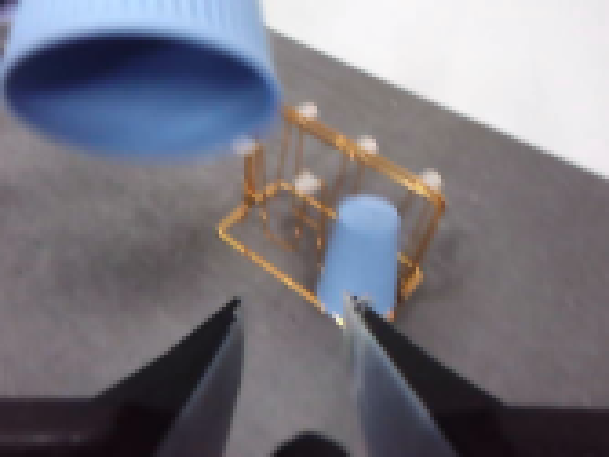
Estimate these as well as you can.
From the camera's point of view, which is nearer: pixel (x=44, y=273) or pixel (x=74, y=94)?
Pixel (x=74, y=94).
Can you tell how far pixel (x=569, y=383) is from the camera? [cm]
51.4 cm.
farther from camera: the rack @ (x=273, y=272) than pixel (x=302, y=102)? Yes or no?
No.
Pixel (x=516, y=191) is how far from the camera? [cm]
71.0 cm.
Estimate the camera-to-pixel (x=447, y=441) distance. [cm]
7.4 cm.
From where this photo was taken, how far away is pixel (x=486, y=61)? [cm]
76.0 cm.
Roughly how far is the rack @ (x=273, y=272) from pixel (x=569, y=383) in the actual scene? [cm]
33.3 cm.
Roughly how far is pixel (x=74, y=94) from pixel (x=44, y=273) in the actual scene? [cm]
40.2 cm.
